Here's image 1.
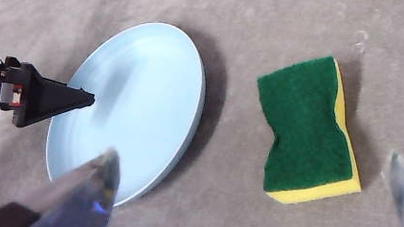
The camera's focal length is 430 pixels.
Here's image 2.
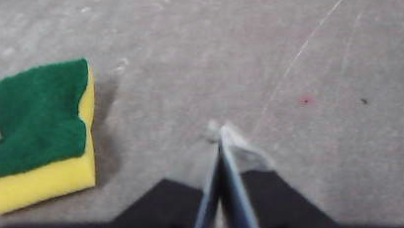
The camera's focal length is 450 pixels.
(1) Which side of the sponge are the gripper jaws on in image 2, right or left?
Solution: Right
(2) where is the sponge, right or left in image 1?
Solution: Right
